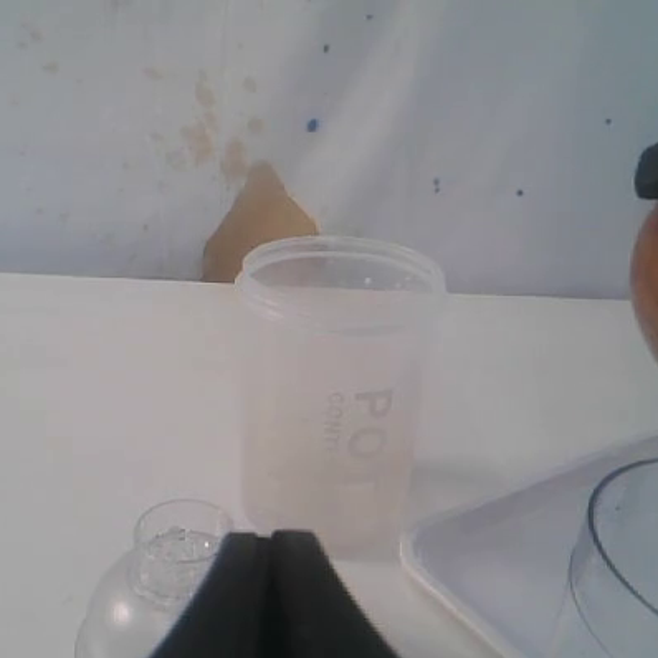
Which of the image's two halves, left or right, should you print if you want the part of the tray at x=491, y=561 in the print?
right
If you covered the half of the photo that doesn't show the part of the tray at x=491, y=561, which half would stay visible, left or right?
right
